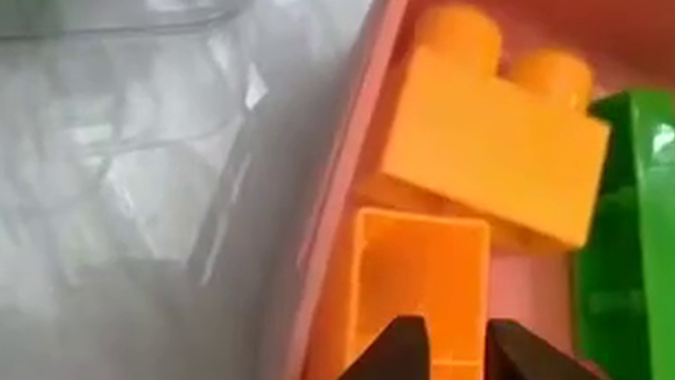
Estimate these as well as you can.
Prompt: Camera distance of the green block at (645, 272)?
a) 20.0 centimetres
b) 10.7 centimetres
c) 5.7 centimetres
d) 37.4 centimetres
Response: a) 20.0 centimetres

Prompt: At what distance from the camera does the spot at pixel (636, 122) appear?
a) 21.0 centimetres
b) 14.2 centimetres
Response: a) 21.0 centimetres

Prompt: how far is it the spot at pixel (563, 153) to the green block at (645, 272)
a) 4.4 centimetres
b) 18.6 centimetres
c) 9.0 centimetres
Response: a) 4.4 centimetres

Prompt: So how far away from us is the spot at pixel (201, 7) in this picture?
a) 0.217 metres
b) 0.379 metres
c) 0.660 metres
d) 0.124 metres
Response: a) 0.217 metres

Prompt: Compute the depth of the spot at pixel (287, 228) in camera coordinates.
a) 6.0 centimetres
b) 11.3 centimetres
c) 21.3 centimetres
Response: c) 21.3 centimetres

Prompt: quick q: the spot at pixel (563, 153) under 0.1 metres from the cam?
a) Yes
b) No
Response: b) No

